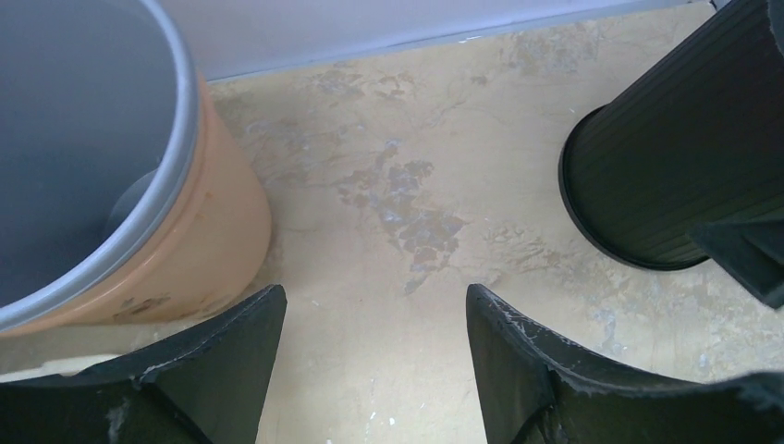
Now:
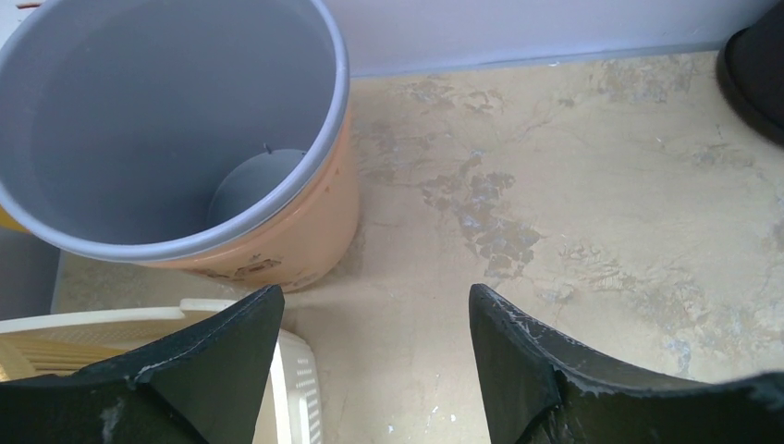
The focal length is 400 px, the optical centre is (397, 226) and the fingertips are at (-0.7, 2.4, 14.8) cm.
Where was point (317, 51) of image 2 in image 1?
[158, 50]
